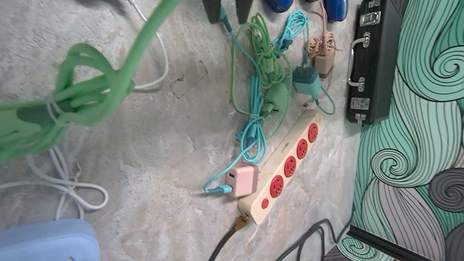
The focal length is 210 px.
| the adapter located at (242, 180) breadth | 5.0 cm |
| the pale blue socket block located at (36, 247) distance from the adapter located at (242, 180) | 22.0 cm |
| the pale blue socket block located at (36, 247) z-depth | 15.7 cm |
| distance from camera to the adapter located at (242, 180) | 30.2 cm |
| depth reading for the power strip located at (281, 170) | 35.9 cm |
